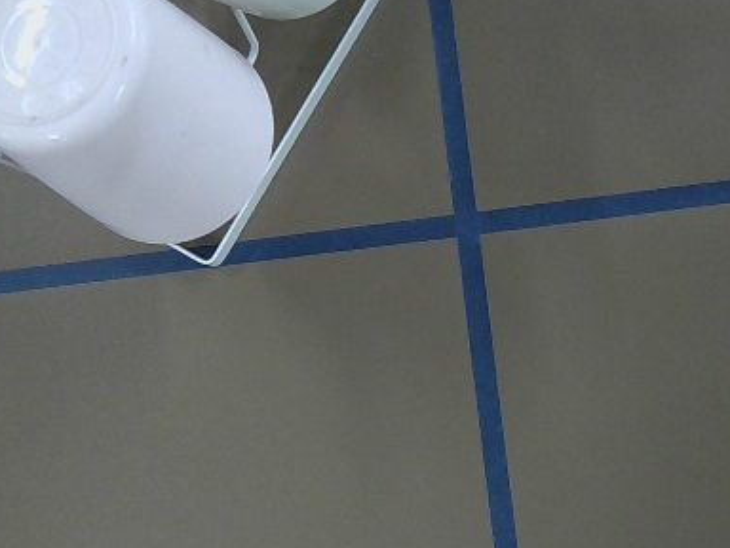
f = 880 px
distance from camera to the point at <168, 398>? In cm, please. 39.1
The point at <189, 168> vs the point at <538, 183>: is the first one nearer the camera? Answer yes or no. Yes
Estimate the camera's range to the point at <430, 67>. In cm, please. 39.0
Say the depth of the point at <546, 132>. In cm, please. 38.3
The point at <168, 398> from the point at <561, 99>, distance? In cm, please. 21.6
